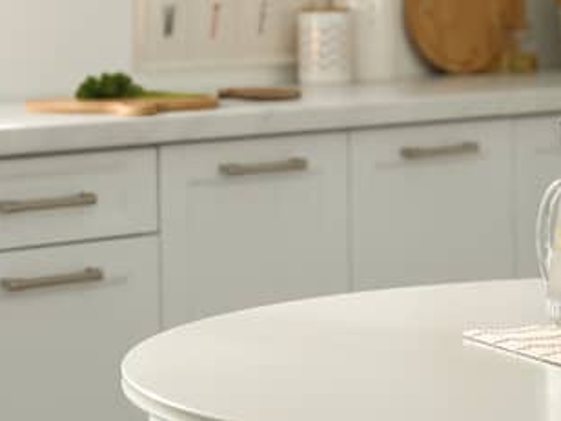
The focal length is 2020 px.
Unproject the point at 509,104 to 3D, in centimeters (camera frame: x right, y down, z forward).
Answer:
(44, -20, 385)

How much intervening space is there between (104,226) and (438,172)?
2.57 ft

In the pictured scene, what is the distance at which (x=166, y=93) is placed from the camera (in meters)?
3.70

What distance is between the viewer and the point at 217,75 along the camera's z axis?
422 centimetres

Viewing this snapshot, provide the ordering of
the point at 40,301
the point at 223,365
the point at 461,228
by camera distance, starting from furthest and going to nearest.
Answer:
the point at 461,228, the point at 40,301, the point at 223,365

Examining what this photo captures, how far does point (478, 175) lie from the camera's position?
12.6 ft

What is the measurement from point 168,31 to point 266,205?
0.76 meters

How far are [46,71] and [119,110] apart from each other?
613 millimetres

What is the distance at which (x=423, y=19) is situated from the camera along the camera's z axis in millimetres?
4597

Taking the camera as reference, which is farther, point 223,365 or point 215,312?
point 215,312

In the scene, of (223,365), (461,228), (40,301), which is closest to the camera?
(223,365)

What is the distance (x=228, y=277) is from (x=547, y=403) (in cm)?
197

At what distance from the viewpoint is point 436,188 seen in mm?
3756

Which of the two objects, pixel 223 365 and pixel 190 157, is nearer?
pixel 223 365

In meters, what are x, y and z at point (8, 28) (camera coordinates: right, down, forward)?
(-0.52, -0.35, 3.84)

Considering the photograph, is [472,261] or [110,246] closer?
[110,246]

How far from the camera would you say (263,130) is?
343 cm

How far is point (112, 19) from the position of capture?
4.00m

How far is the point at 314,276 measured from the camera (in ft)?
11.7

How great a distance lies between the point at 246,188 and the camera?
3.43 meters

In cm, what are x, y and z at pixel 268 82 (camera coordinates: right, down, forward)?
(-3, -27, 433)

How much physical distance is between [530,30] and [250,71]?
93cm

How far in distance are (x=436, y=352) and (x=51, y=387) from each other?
1.58 m
